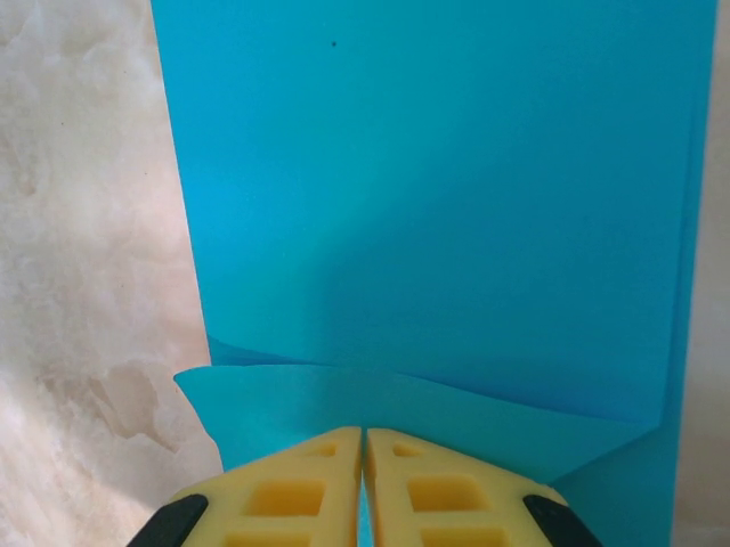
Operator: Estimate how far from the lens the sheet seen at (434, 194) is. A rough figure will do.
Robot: Around 0.07 metres.
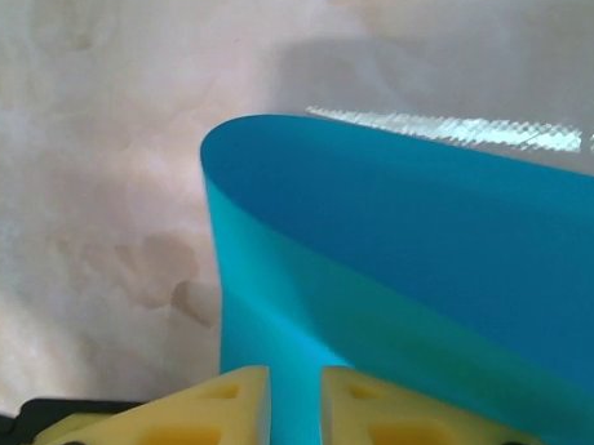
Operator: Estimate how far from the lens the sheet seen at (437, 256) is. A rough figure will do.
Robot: Around 0.08 metres.
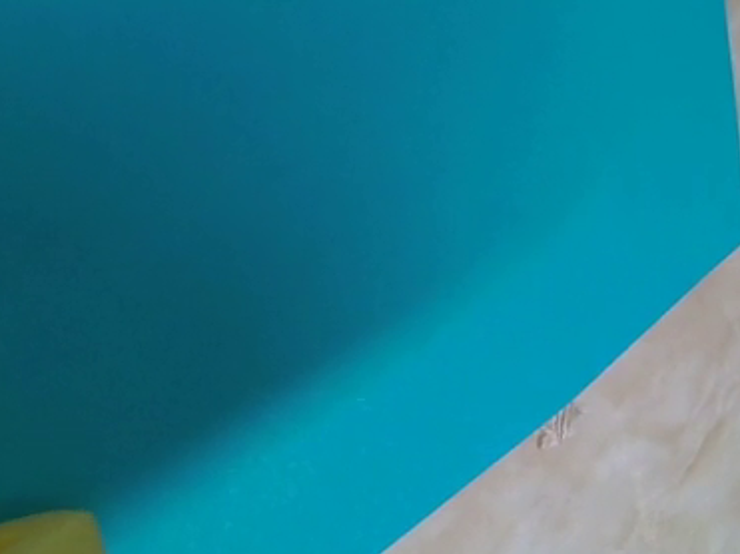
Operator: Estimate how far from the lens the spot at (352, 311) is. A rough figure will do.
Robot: Around 0.12 metres.
